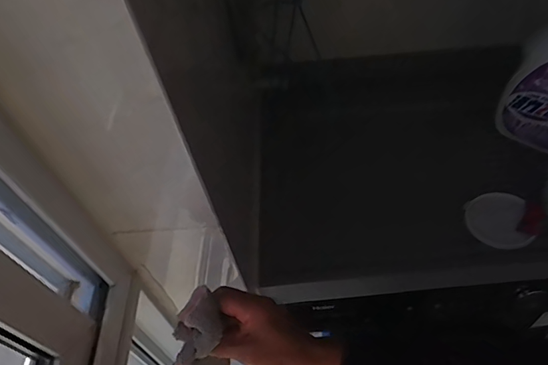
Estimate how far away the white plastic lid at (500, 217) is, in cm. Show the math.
Edges: (472, 235), (535, 235)
Actual size ≈ 11.2 cm
Apparent size = 535 - 472 = 63 px
Focal length ≈ 430 px
Distance = focal length × actual size / apparent size = 430 × 11.2 / 63 = 76.4 cm
